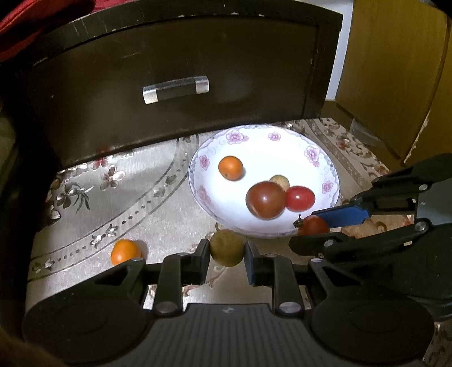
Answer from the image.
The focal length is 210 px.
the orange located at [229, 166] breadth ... 3.0 centimetres
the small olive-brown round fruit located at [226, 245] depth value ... 14.3 centimetres
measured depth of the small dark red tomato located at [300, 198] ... 21.9 centimetres
